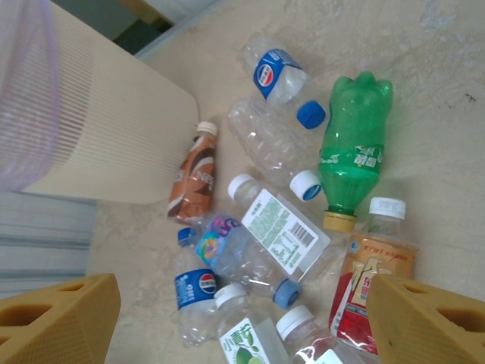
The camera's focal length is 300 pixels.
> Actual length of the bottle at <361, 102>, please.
It's 160mm long.
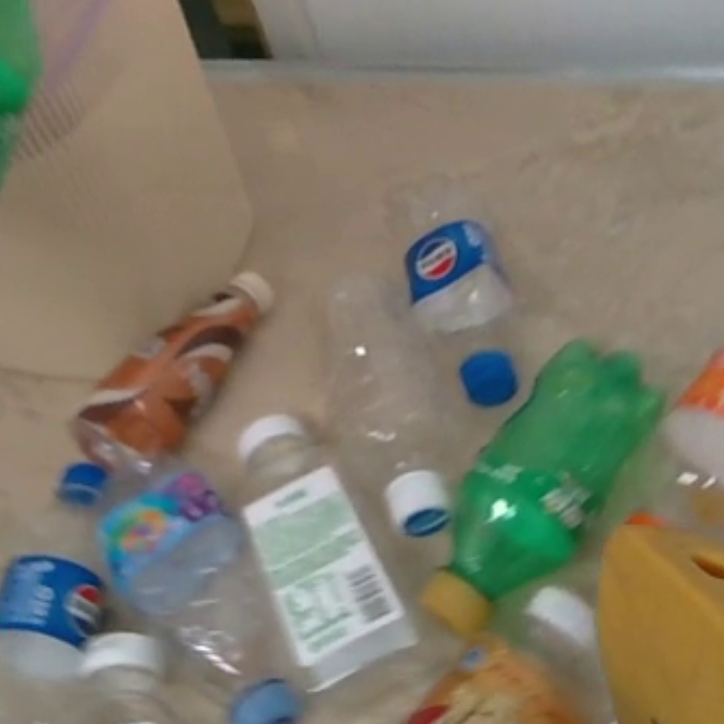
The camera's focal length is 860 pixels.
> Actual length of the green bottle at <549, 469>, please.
It's 162mm long.
